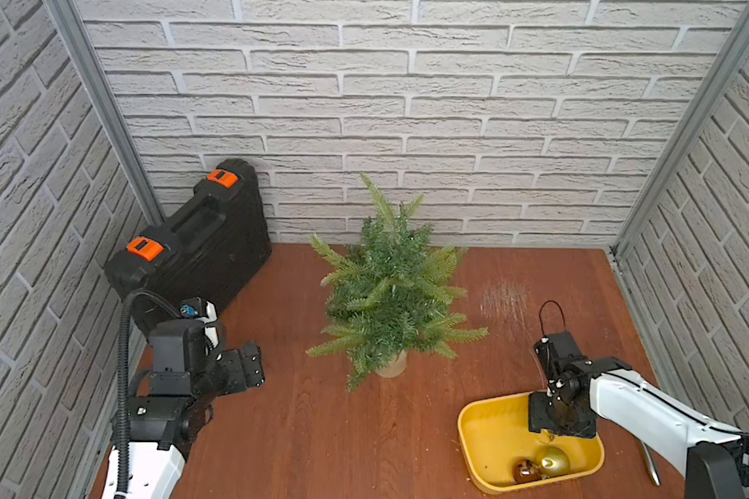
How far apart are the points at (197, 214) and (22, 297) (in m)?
0.321
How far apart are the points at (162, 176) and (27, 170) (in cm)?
37.5
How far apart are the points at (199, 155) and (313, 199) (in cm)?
27.5
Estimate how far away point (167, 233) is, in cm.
86.1
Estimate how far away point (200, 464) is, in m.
0.881
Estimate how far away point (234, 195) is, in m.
0.961
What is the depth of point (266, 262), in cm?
118.4
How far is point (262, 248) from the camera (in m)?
1.139
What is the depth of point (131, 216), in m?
1.094
